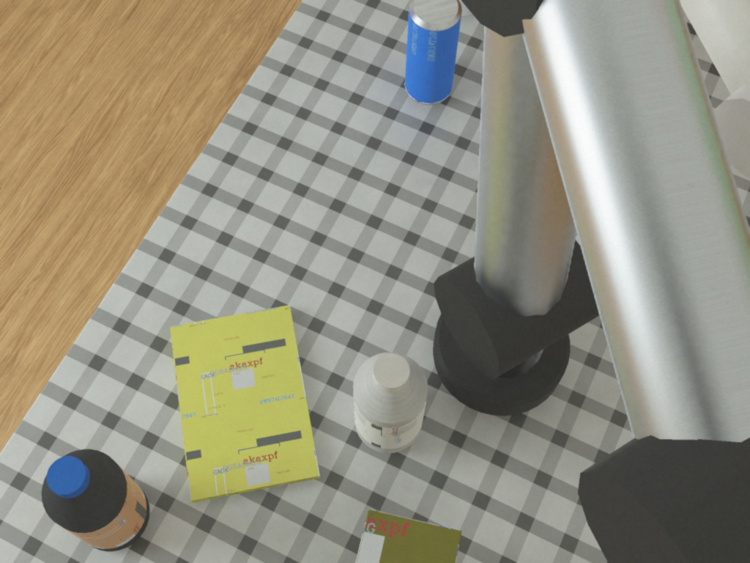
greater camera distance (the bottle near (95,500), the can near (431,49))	The can.
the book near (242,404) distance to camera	0.918 m.
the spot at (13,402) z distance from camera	1.849 m.
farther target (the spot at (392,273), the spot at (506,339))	The spot at (392,273).
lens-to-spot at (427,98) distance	1.058 m.
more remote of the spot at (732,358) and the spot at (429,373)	The spot at (429,373).
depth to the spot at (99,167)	2.067 m.
